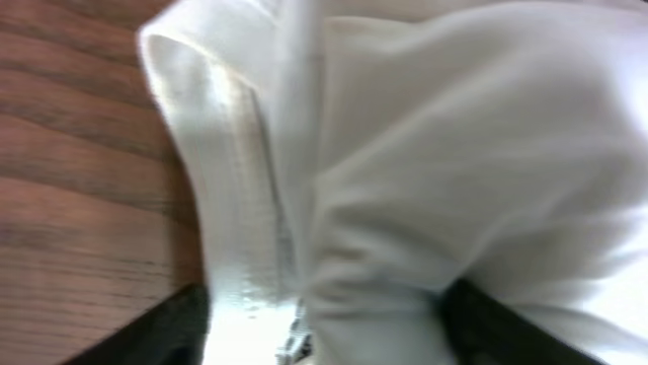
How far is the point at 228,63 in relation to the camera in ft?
0.282

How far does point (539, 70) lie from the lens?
0.267 ft

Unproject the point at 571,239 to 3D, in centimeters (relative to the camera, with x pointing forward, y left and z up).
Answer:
(8.4, -6.3, -1.5)

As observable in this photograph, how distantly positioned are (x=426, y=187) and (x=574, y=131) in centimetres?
4.0

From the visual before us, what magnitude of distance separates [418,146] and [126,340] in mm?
76

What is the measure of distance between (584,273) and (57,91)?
0.491 feet

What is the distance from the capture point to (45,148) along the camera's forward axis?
3.58 inches

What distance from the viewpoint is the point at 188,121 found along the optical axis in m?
0.089

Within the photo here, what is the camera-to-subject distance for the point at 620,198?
82mm

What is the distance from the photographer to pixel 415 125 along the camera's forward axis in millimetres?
84

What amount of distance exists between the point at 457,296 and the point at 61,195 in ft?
0.373

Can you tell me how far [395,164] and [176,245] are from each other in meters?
0.067

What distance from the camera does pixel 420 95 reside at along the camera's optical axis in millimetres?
85

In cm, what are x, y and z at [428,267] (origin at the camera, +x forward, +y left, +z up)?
(8.5, -2.6, -2.2)

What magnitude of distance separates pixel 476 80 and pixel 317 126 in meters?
0.042

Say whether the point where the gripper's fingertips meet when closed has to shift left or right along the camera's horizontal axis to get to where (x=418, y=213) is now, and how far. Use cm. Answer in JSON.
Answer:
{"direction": "right", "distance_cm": 2.4}

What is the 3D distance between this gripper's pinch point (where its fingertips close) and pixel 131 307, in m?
0.058

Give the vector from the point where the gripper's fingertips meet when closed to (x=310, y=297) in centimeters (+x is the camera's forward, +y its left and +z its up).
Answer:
(-0.8, 0.3, 0.3)

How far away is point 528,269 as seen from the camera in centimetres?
8.6

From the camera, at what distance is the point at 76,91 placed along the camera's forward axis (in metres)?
0.090

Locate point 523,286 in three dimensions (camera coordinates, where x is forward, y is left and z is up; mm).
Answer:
(86, -52, -27)
